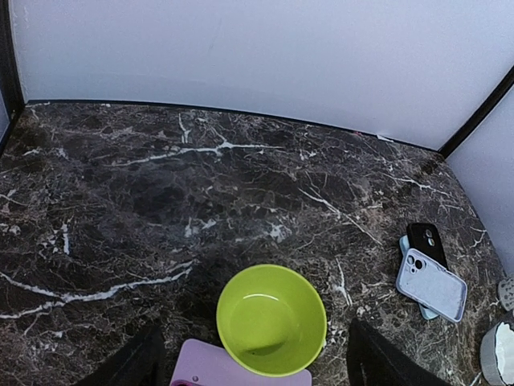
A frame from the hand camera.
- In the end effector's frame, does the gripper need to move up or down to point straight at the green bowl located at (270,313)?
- down
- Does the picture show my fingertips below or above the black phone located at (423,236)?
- below
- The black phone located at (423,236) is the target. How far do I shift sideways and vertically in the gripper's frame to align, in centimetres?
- right 30.3 centimetres and down 15.2 centimetres
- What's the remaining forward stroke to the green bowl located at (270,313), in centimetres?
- 14.2 centimetres
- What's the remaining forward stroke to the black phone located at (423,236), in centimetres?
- 29.1 centimetres
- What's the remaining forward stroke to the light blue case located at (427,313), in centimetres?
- 18.1 centimetres
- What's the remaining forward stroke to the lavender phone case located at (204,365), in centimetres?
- 7.9 centimetres
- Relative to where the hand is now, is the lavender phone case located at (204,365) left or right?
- left
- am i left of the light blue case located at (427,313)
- yep
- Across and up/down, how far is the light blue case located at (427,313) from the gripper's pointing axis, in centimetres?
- right 27.9 centimetres and down 22.7 centimetres
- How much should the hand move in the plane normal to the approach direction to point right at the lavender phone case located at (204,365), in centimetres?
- left 4.7 centimetres and down 15.6 centimetres
